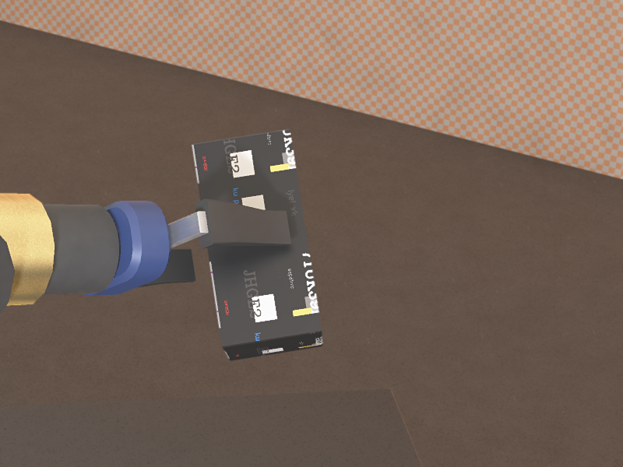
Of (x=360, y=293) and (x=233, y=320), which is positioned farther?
(x=360, y=293)

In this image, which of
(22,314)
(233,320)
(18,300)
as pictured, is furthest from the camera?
(22,314)

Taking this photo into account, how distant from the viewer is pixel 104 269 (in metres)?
1.006

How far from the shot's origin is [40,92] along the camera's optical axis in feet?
12.449

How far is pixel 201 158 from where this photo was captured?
3.546 feet

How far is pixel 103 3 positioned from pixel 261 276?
9.934 ft

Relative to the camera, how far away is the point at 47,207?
997 mm

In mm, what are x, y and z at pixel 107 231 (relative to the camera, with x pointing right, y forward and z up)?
(-117, 1006, 1)

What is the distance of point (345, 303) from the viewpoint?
3035 mm

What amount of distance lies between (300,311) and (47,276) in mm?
166

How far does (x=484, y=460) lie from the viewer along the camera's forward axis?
103.45 inches

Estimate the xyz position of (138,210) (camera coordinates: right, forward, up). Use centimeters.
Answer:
(-9.9, 101.1, 1.3)

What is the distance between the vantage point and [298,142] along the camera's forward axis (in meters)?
3.633

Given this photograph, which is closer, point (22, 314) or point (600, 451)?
point (600, 451)

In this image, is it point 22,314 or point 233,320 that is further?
point 22,314

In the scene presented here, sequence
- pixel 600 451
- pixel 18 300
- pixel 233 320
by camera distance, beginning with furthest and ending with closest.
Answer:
pixel 600 451, pixel 233 320, pixel 18 300

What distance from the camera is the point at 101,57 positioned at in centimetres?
399.4

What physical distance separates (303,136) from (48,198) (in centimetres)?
59.9

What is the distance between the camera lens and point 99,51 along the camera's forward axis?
4.028 m

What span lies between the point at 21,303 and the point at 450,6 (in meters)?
2.700

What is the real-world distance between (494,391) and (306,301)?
1.779 metres

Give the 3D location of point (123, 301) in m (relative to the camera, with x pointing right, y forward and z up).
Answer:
(-0.319, 2.995, -0.116)

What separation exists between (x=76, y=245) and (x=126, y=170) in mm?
2487
